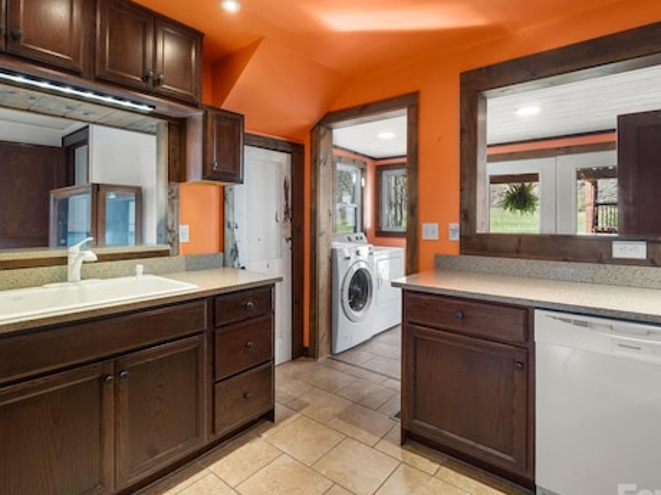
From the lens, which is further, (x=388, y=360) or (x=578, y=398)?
(x=388, y=360)

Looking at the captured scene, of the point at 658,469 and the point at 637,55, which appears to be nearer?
the point at 658,469

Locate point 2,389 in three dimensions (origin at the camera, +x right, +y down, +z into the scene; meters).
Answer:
(-1.17, 0.50, 1.27)

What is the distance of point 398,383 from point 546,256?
1.48m

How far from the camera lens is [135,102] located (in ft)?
6.47

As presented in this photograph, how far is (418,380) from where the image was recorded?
7.09 ft

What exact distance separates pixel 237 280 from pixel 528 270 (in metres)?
1.72

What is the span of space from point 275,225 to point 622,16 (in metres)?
2.61

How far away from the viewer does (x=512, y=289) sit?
1954 mm

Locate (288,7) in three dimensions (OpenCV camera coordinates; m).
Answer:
(-0.23, -1.30, 1.91)

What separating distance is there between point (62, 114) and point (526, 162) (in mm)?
5311

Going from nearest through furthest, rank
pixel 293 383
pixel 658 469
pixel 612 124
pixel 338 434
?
pixel 658 469
pixel 338 434
pixel 293 383
pixel 612 124

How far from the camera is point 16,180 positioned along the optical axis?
2.97 metres

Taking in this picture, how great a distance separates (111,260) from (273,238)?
4.60ft

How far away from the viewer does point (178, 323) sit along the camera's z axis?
5.92 ft

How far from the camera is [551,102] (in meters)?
3.56

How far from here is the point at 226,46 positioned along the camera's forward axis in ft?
7.62

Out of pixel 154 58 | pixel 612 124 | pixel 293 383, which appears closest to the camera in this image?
pixel 154 58

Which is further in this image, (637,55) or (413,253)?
(413,253)

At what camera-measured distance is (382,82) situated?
2796 millimetres

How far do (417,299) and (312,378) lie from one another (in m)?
1.40

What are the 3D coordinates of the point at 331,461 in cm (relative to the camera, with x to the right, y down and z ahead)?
(-1, 113, 206)

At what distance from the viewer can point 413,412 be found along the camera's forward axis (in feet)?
7.19
